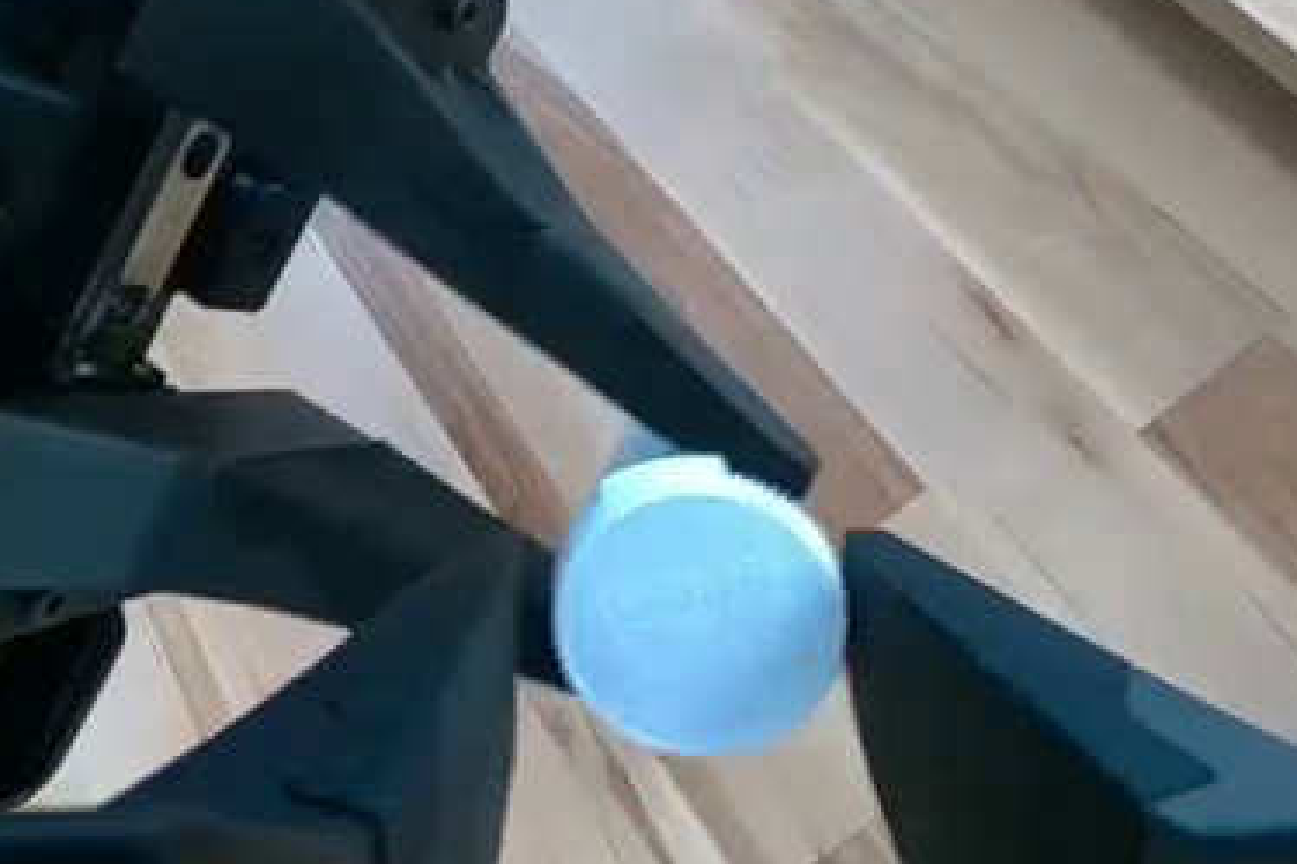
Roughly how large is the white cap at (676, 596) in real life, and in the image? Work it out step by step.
Physical size ≈ 2.8 cm
Opposite edges: (573, 527), (824, 695)
Size in the image = √((824 - 573)² + (695 - 527)²) = 302 px
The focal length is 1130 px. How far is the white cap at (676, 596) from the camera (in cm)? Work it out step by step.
Distance from the camera = focal length × physical size / size in the image = 1130 × 2.8 / 302 = 10.5 cm
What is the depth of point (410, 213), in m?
0.116
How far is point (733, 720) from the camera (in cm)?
10.5
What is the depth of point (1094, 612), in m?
0.245
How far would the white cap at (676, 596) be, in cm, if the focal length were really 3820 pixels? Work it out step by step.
Distance from the camera = focal length × physical size / size in the image = 3820 × 2.8 / 302 = 35.4 cm
